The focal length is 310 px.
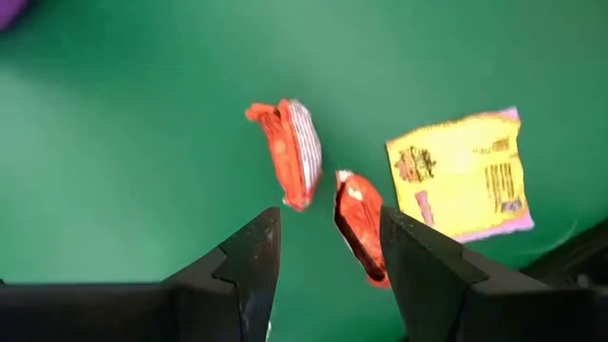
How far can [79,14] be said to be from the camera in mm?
202

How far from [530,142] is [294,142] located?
5.77 inches

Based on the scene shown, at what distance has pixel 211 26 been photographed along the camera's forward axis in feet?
0.643

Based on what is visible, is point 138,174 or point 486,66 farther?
point 138,174

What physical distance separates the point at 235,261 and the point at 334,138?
14.1 cm

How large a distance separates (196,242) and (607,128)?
270 mm

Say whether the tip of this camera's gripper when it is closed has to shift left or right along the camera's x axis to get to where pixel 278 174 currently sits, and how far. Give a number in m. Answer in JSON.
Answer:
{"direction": "left", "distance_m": 0.025}

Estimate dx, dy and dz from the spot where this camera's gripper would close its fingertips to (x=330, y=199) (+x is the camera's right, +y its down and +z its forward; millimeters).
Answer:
(7, 1, 93)

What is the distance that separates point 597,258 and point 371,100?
15.7 cm

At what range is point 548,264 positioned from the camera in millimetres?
193

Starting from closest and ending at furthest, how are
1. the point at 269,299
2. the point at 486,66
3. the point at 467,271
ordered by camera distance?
the point at 467,271
the point at 269,299
the point at 486,66

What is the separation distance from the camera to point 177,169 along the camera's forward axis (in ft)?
0.681

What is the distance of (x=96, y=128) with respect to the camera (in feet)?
0.687

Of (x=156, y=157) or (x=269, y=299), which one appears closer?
(x=269, y=299)

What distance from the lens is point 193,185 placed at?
208mm

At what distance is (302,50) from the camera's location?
19.3 centimetres

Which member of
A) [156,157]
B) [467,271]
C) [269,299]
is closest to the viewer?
[467,271]

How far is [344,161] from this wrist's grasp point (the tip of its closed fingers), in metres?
0.094

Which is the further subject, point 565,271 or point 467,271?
point 565,271

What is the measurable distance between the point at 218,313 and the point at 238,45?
0.181 metres

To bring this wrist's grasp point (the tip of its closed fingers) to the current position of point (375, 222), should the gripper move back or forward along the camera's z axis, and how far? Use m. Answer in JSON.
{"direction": "forward", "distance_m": 0.076}

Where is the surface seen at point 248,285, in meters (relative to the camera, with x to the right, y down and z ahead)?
(-0.011, 0.025, 0.065)

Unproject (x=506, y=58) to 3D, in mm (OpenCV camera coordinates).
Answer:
(124, -67, 185)

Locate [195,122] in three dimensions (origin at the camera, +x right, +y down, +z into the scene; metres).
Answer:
(-0.071, -0.031, 0.203)

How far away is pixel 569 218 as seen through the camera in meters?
0.192

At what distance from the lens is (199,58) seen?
0.652 ft

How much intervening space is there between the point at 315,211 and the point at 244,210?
0.157 ft
